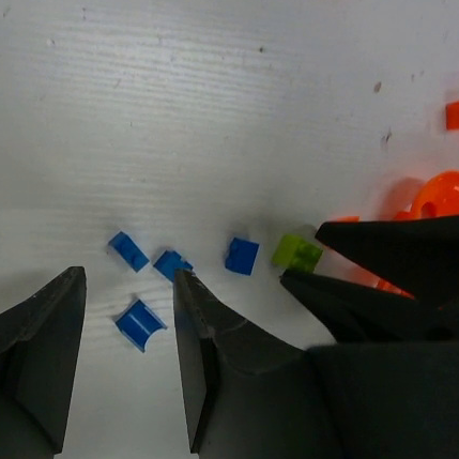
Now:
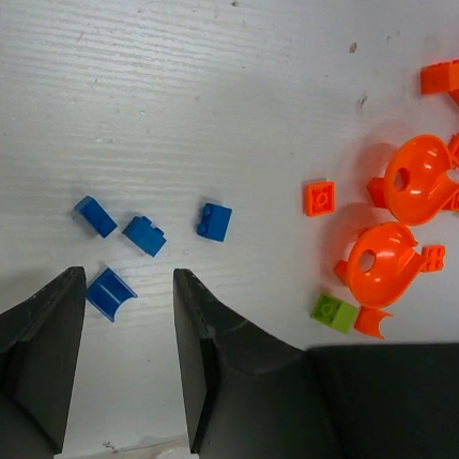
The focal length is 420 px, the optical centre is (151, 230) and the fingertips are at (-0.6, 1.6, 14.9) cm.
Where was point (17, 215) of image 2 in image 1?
[55, 250]
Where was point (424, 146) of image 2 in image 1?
[450, 181]
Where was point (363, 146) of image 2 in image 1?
[388, 180]
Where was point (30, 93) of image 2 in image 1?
[69, 137]
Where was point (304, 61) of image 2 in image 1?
[329, 101]
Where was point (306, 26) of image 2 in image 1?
[331, 68]
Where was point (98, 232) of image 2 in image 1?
[131, 267]
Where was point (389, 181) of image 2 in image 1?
[416, 214]
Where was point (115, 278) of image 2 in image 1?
[145, 310]
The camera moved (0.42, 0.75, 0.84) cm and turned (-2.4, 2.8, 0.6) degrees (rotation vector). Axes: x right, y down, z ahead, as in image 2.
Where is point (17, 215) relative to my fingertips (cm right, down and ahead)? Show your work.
Match in image 1: (55, 250)
Lens distortion: small
Without the rotation = (55, 250) rotated by (2.4, -2.8, -0.6) degrees = (33, 234)
Parallax in y = 234 - 215 = 19 px
Pixels from centre = 234 - 230 = 4 px
Depth = (focal length * move down - pixels from centre * move ahead) / parallax = (420 * 0.75 - 4 * 0.84) / 19 = (315 - 3.36) / 19 = 311.64 / 19 = 16.4 cm
Right of the camera = (x - centre x) * depth / focal length = (17 - 151) * 16.4 / 420 = -5.2 cm
Down from the camera = (y - centre y) * depth / focal length = (215 - 230) * 16.4 / 420 = -0.6 cm
Offset = (right, down, depth) - fingertips = (-5.2, -0.6, 16.4) - (-0.6, 1.6, 14.9) = (-4.6, -2.2, 1.5) cm
Would the fingertips close on that exact spot? no
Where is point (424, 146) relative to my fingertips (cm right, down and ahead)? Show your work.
Match in image 1: (450, 181)
Lens distortion: small, but there's too little parallax to triangulate reliably
Depth by eye ≈ 21.4 cm
Right of the camera ≈ 14.1 cm
Down from the camera ≈ -4.4 cm
Offset = (right, down, depth) - fingertips = (14.1, -4.4, 21.4) - (-0.6, 1.6, 14.9) = (14.7, -6.0, 6.5) cm
Would the fingertips close on that exact spot? no
